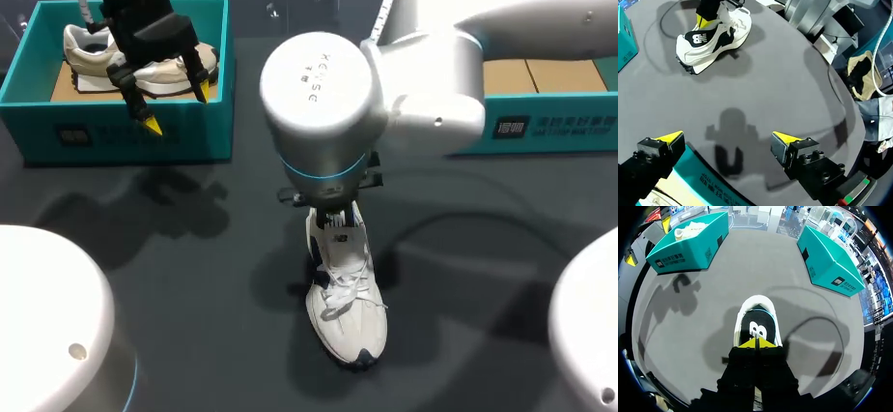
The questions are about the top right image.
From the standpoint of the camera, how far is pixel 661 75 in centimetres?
28.2

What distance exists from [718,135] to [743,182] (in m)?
0.158

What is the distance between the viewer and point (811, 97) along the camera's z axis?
1.299 feet

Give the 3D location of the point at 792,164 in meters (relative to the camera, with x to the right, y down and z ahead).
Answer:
(0.029, 0.046, 0.079)

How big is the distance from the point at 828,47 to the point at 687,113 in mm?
1131

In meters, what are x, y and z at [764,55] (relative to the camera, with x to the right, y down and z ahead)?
(0.033, -0.160, 0.383)

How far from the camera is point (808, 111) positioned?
1.248 feet

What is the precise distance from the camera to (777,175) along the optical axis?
314mm

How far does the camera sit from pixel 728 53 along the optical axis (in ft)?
1.157

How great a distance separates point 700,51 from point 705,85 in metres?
0.102

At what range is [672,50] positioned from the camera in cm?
30.6

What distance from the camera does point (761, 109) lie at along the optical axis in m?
0.342

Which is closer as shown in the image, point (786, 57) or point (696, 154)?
point (696, 154)

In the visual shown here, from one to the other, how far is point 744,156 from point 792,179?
191 mm

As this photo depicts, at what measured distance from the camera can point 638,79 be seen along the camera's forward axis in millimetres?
254

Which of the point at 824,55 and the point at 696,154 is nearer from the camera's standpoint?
the point at 696,154

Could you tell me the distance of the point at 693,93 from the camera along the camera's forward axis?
302 mm

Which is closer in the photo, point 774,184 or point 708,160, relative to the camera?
point 708,160

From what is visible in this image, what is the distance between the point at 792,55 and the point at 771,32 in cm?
12.4

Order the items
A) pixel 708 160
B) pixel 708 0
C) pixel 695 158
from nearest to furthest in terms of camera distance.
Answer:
pixel 708 0 → pixel 695 158 → pixel 708 160

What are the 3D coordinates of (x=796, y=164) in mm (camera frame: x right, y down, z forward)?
(30, 43, 74)

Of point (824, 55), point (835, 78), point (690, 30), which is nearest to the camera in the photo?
point (690, 30)

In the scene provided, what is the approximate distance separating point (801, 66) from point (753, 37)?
0.675ft
